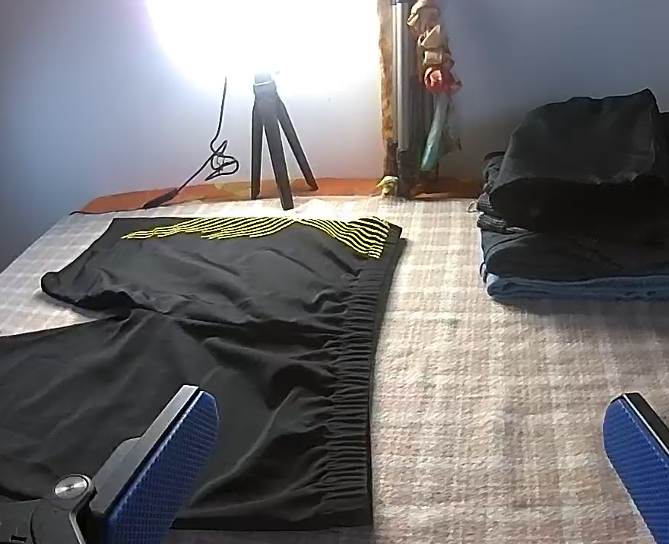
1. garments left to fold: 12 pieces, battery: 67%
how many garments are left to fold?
12 pieces
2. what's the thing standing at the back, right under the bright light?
a small black tripod
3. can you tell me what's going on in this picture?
a pair of black shorts with a yellow striped pattern is laid out on a plaid-covered surface between two blue gripper fingers, with a stack of folded dark clothes to the right and a small tripod and bright light at the back.
4. Which is the far one, pixel x=629, y=189 or pixel x=638, y=9?
pixel x=638, y=9
5. Find the depth of the plaid blanket at x=555, y=450. Measure in centimetres.
27.3 cm
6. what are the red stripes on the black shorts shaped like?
the stripes are yellow, not red, and they're wavy
